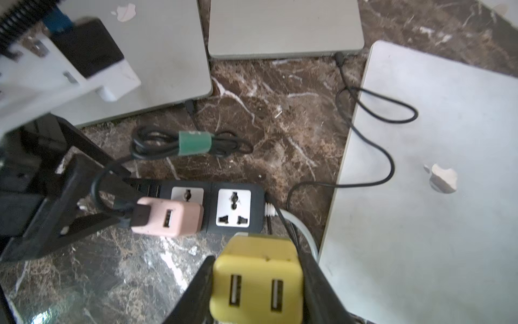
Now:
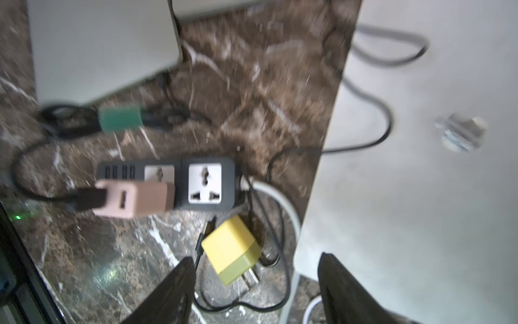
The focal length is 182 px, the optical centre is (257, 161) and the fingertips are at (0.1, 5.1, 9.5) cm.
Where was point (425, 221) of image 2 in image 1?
[421, 251]
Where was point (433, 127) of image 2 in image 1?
[422, 173]
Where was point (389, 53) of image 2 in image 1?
[388, 113]
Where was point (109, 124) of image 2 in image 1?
[184, 147]
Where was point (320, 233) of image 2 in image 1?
[337, 259]
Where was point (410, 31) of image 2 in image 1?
[402, 100]
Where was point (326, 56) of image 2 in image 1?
[337, 108]
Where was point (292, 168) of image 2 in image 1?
[308, 197]
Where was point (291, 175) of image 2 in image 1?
[308, 204]
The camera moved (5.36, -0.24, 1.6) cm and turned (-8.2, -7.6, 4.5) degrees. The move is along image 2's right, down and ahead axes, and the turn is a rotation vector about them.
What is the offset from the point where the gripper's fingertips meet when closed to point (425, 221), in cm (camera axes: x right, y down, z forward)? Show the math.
Same point in image 1: (421, 251)
Lens distortion: small
With the camera's turn undone = (421, 251) rotated by (8.2, 7.6, -4.5) degrees = (466, 216)
Parallax in x = 466 - 425 = 41 px
Pixels from centre = 466 - 257 = 209 px
Depth = (focal length * move right - pixels from centre * move ahead) / parallax = (182 * 5.36 - 209 * 1.6) / 41 = (975.52 - 334.4) / 41 = 641.12 / 41 = 15.6 cm
Right of the camera: about 14.4 cm
Down from the camera: about 4.9 cm
Offset = (right, down, depth) - fingertips = (14.4, 4.9, 15.6) - (0.1, 5.1, 9.5) = (14.3, -0.2, 6.1) cm
Is that point where the fingertips would close? no
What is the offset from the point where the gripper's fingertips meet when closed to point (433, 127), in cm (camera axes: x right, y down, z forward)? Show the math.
Same point in image 1: (422, 173)
Lens distortion: small
With the camera's turn undone = (422, 173) rotated by (8.2, 7.6, -4.5) degrees = (473, 131)
Parallax in x = 473 - 433 = 40 px
Pixels from centre = 473 - 257 = 216 px
Depth = (focal length * move right - pixels from centre * move ahead) / parallax = (182 * 5.36 - 216 * 1.6) / 40 = (975.52 - 345.6) / 40 = 629.92 / 40 = 15.7 cm
Right of the camera: about 15.2 cm
Down from the camera: about -2.8 cm
Offset = (right, down, depth) - fingertips = (15.2, -2.8, 15.7) - (0.1, 5.1, 9.5) = (15.1, -7.9, 6.2) cm
Is that point where the fingertips would close? no
